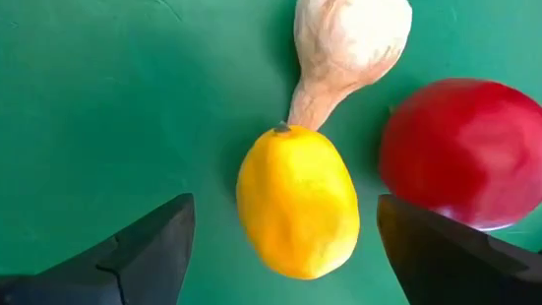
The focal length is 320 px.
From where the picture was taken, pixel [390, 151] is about 6 inches away.
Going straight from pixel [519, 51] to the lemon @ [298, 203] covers 7 inches.
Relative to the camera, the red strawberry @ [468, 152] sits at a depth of 5 inches.
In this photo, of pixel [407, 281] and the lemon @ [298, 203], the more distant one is the lemon @ [298, 203].
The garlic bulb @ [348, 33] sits 4 inches from the camera.
